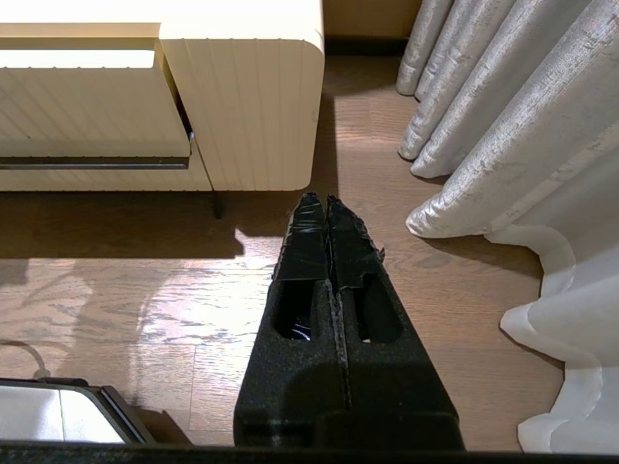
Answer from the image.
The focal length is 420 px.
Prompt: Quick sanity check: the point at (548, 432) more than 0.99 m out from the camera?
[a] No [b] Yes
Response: [a] No

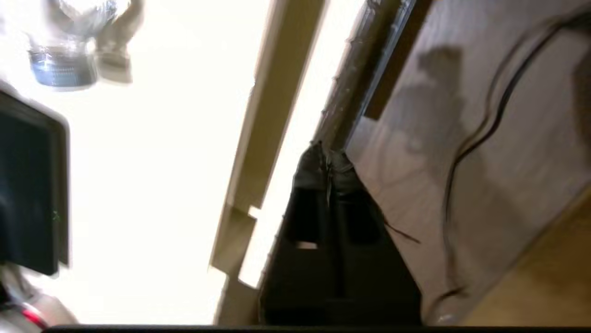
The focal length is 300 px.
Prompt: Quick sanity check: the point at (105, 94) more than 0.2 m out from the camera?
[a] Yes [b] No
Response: [a] Yes

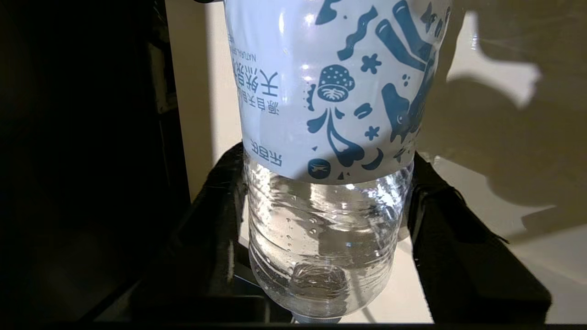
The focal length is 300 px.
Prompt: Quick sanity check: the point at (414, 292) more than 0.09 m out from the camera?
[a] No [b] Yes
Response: [b] Yes

